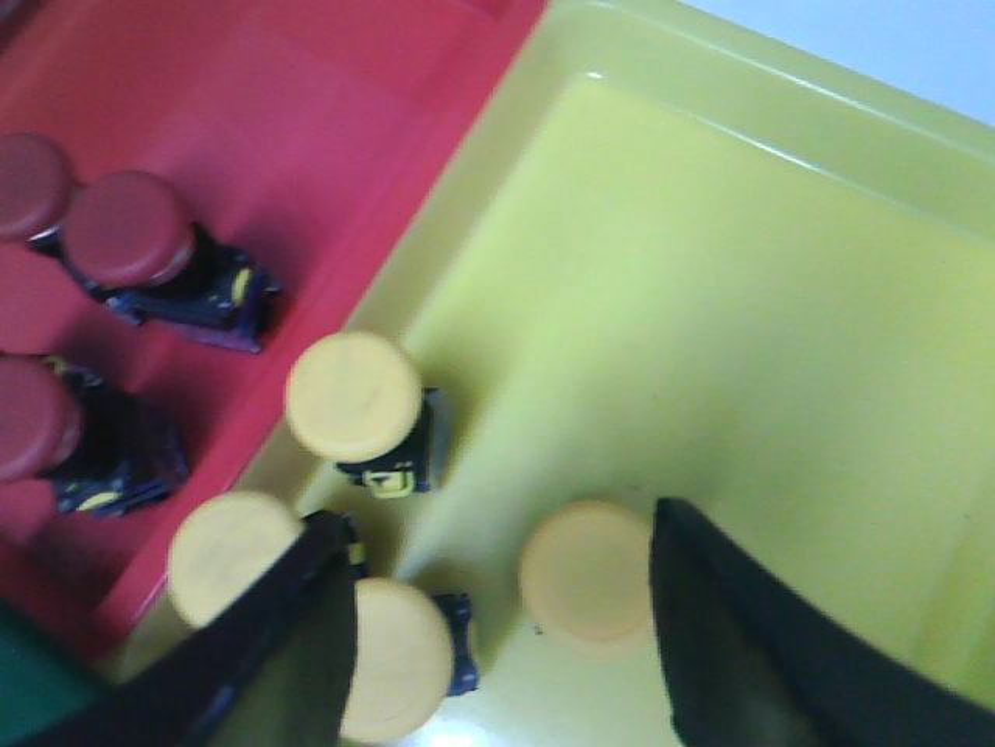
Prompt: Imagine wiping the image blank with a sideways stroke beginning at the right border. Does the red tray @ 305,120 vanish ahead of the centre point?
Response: No.

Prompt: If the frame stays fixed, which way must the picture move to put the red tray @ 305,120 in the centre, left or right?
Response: Right.

